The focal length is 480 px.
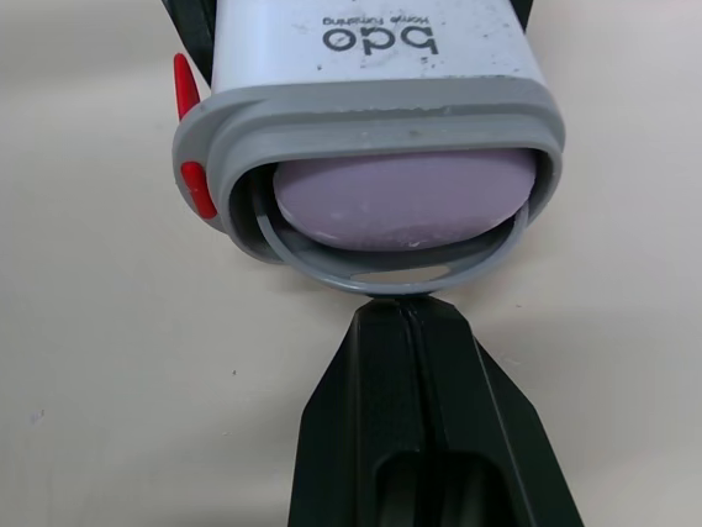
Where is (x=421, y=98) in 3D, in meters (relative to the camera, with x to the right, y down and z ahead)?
(0.011, -0.026, 0.076)

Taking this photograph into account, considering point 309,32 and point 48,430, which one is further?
point 48,430

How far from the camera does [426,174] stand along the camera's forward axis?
0.078 meters

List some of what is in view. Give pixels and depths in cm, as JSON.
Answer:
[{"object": "soap bar", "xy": [401, 199], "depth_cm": 7.9}, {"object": "thin grey lip", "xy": [389, 268], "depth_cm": 8.6}]

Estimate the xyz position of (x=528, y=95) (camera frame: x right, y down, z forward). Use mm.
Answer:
(29, -27, 78)

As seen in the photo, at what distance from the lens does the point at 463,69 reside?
79mm

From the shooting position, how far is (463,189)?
79mm

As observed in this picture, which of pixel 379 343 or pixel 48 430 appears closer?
pixel 379 343

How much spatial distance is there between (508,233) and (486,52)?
0.031m

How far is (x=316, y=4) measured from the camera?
0.086 m

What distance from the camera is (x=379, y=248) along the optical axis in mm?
84

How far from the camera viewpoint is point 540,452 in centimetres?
6.0

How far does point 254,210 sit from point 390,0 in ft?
0.147

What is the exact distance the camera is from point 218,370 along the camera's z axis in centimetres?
11.7

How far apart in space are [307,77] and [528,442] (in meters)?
0.062

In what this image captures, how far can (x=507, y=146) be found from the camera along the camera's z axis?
0.252ft

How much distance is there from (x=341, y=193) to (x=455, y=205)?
19mm
